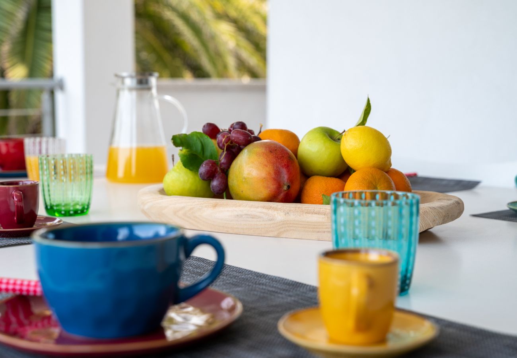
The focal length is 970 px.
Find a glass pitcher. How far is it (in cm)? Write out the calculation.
Position in the image: (139, 131)
Opposite edges: (136, 181), (142, 73)
Apparent size = √((142 - 136)² + (181 - 73)²) = 108 px
True size ≈ 19.6 cm
Depth = focal length × true size / apparent size = 970 × 19.6 / 108 = 176.0 cm
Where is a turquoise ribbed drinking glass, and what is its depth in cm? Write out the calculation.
Position in the image: (378, 224)
Opposite edges: (331, 195), (416, 248)
Apparent size = √((416 - 331)² + (248 - 195)²) = 100 px
True size ≈ 9.6 cm
Depth = focal length × true size / apparent size = 970 × 9.6 / 100 = 93.1 cm
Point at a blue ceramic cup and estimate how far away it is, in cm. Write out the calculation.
Position in the image: (116, 275)
Opposite edges: (40, 280), (222, 266)
Apparent size = √((222 - 40)² + (280 - 266)²) = 183 px
True size ≈ 14.6 cm
Depth = focal length × true size / apparent size = 970 × 14.6 / 183 = 77.4 cm
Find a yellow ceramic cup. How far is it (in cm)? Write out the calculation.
Position in the image: (358, 294)
Opposite edges: (354, 344), (361, 249)
Apparent size = √((361 - 354)² + (344 - 249)²) = 95 px
True size ≈ 7.5 cm
Depth = focal length × true size / apparent size = 970 × 7.5 / 95 = 76.6 cm
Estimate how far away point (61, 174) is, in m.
1.354
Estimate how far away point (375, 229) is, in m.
0.937
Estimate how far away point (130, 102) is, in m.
1.758
